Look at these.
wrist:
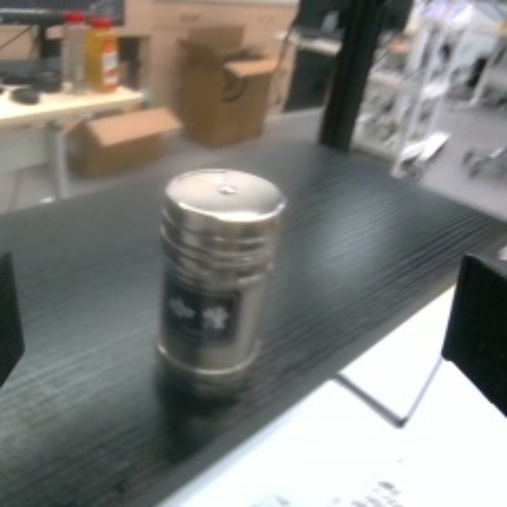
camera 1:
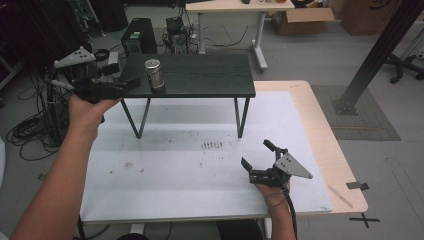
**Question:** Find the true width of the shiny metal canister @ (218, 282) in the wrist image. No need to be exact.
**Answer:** Roughly 4 centimeters

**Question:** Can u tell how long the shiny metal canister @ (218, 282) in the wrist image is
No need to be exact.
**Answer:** Roughly 9 centimeters

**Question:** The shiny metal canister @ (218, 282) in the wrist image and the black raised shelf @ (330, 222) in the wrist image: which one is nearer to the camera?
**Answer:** The shiny metal canister

